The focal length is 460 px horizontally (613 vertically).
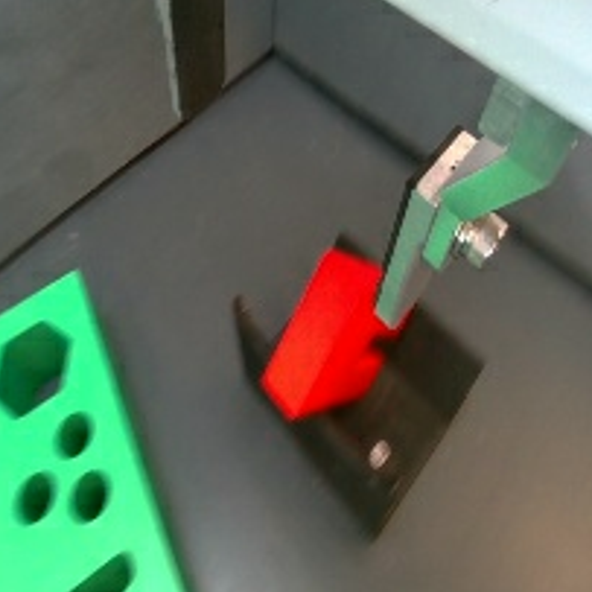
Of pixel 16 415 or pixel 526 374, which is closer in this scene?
pixel 16 415

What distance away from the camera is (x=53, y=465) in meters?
0.254

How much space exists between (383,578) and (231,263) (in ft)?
0.678

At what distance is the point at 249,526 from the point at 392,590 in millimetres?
89

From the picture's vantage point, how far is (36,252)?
38.8 cm

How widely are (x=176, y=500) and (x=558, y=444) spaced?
0.822 feet

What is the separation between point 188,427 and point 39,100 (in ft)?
0.847

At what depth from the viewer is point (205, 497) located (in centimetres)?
29.7

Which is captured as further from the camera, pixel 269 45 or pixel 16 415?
pixel 269 45

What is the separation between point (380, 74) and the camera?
43.8cm

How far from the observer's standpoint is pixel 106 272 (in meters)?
0.377

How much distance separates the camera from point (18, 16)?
14.50 inches

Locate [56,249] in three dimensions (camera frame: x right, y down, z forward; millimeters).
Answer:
(-213, -31, 388)

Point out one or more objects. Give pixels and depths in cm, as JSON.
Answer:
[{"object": "green board", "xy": [21, 470], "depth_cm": 25.3}, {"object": "dark fixture", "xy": [395, 447], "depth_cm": 30.5}]

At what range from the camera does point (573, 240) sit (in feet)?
1.197

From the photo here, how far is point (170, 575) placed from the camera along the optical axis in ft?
0.757

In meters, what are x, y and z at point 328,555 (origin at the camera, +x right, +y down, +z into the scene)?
(0.019, 0.118, 0.283)

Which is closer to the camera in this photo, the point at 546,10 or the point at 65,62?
the point at 546,10
